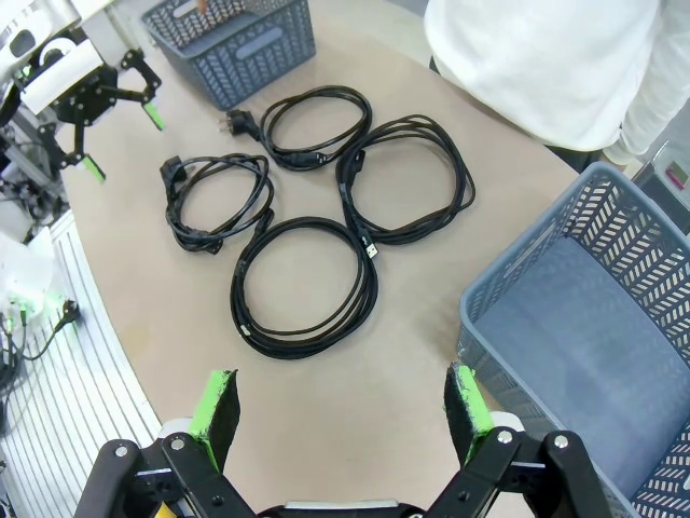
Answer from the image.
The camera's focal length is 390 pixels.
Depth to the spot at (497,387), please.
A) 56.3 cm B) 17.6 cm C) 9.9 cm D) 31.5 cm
D
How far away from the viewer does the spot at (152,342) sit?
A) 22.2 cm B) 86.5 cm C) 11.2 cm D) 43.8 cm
D
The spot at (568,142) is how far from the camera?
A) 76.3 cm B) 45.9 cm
B
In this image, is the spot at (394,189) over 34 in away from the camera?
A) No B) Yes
A
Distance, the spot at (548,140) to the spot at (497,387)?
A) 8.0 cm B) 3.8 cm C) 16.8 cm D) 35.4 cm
D
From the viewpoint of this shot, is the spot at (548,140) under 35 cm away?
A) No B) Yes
A
